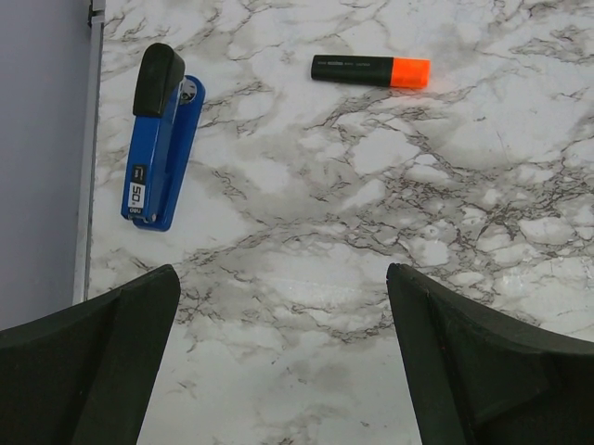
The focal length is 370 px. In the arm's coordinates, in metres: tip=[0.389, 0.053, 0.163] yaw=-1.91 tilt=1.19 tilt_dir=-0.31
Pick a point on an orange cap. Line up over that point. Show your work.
Orange cap: pixel (409, 71)
Spot straight below the gripper: (307, 307)
Error right in the image ≈ 0.095 m
Error up in the image ≈ 0.199 m
Image right, in the arm's axes = (cos(yaw), sin(yaw)) = (cos(-1.91), sin(-1.91)) = (-0.333, -0.943)
Image up, in the arm's axes = (-sin(yaw), cos(yaw)) = (0.943, -0.333)
Move = error right × image right + error up × image up = 0.095 × (-0.333, -0.943) + 0.199 × (0.943, -0.333) = (0.156, -0.156) m
Goal = tip + move = (0.389, 0.053) + (0.156, -0.156) = (0.545, -0.103) m
Distance to move = √(0.156² + (-0.156)²) = 0.221 m
Already lined up (within 0.02 m)? 0.221 ≥ 0.02, so no
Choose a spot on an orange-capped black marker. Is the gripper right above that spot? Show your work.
Orange-capped black marker: pixel (364, 69)
Spot straight below the gripper: (307, 307)
Error right in the image ≈ 0.056 m
Error up in the image ≈ 0.205 m
Image right, in the arm's axes = (cos(yaw), sin(yaw)) = (cos(-1.91), sin(-1.91)) = (-0.333, -0.943)
Image up, in the arm's axes = (-sin(yaw), cos(yaw)) = (0.943, -0.333)
Move = error right × image right + error up × image up = 0.056 × (-0.333, -0.943) + 0.205 × (0.943, -0.333) = (0.175, -0.121) m
Goal = tip + move = (0.389, 0.053) + (0.175, -0.121) = (0.564, -0.068) m
Distance to move = √(0.175² + (-0.121)²) = 0.213 m
Lined up (within 0.02 m)? 0.213 ≥ 0.02, so no
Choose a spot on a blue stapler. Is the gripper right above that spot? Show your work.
Blue stapler: pixel (168, 96)
Spot straight below the gripper: (307, 307)
Error right in the image ≈ -0.107 m
Error up in the image ≈ 0.165 m
Image right, in the arm's axes = (cos(yaw), sin(yaw)) = (cos(-1.91), sin(-1.91)) = (-0.333, -0.943)
Image up, in the arm's axes = (-sin(yaw), cos(yaw)) = (0.943, -0.333)
Move = error right × image right + error up × image up = -0.107 × (-0.333, -0.943) + 0.165 × (0.943, -0.333) = (0.191, 0.046) m
Goal = tip + move = (0.389, 0.053) + (0.191, 0.046) = (0.580, 0.099) m
Distance to move = √(0.191² + 0.046²) = 0.196 m
Lined up (within 0.02 m)? 0.196 ≥ 0.02, so no
